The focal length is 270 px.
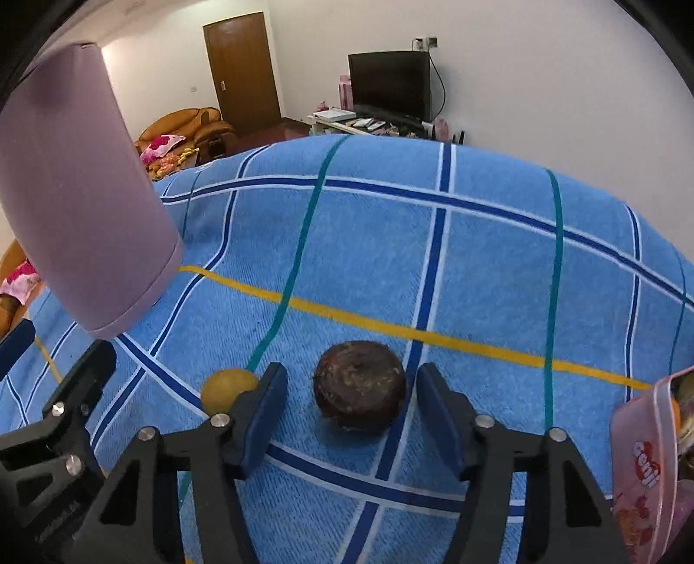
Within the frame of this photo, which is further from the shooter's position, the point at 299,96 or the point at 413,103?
the point at 299,96

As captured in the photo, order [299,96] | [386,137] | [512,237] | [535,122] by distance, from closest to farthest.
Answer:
[512,237], [386,137], [535,122], [299,96]

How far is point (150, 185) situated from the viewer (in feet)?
0.53

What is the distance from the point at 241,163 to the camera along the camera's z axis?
0.19 m

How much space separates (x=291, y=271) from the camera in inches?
6.34

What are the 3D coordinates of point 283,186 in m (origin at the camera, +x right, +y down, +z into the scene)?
(-0.047, -0.079, 0.172)

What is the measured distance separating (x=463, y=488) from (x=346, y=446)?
5.7 centimetres

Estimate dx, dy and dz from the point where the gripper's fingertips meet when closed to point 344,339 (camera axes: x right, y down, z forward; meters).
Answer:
(-0.004, -0.015, 0.010)

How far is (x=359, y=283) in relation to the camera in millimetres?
150

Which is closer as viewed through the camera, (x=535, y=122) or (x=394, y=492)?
(x=394, y=492)

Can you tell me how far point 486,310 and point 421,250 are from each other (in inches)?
1.96

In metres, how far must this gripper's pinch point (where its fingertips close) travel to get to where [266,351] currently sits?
0.05

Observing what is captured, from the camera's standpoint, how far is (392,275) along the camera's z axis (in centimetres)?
14.7

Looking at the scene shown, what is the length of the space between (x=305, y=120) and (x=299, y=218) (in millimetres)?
3587

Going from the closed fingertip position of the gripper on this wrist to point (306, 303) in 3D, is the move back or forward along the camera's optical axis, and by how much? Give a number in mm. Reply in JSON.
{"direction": "forward", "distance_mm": 24}

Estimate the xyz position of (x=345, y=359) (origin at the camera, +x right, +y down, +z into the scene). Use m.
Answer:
(-0.002, 0.025, 0.106)

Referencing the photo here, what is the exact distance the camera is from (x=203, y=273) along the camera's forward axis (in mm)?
178

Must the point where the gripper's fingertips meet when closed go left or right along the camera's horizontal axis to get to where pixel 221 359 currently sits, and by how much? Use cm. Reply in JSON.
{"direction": "left", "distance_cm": 7.3}

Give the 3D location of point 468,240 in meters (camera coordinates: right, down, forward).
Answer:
(0.067, -0.034, 0.139)

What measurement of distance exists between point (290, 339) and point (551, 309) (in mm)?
152

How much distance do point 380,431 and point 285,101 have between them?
4351 millimetres

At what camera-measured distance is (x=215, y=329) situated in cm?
14.7

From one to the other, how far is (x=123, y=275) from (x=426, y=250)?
0.686 feet

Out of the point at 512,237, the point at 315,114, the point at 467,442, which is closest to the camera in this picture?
the point at 467,442

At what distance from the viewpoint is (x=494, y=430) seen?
6.7 cm

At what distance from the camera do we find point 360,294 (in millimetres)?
149

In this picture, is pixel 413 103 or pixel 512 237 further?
pixel 413 103
